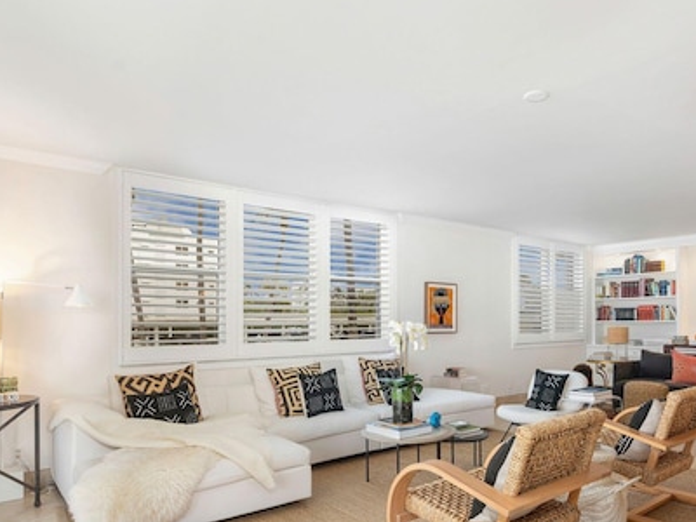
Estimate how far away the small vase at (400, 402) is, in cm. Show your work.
Edges: (401, 386), (403, 424)
Actual size ~ 30.4 cm
Size in the image = sqrt((403 - 401)**2 + (424 - 386)**2) = 38 px
Focal length ~ 530 px
Distance from the camera = focal length * actual size / size in the image = 530 * 30.4 / 38 = 424.0 cm
